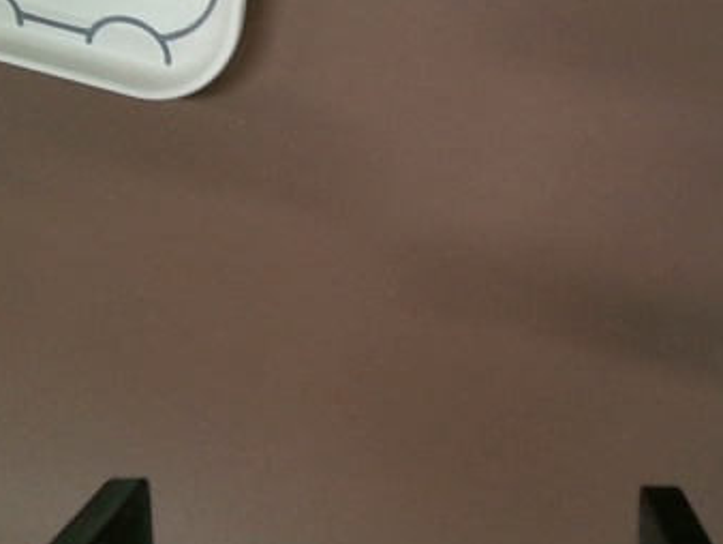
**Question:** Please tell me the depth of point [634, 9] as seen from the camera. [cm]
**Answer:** 25.7

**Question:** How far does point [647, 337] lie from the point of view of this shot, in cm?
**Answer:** 30.9

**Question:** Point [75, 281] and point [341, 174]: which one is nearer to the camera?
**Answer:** point [341, 174]

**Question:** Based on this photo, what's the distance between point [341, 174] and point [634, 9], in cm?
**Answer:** 11.9

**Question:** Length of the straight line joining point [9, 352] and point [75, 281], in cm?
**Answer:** 5.3

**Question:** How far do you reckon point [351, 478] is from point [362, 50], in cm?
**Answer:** 18.8

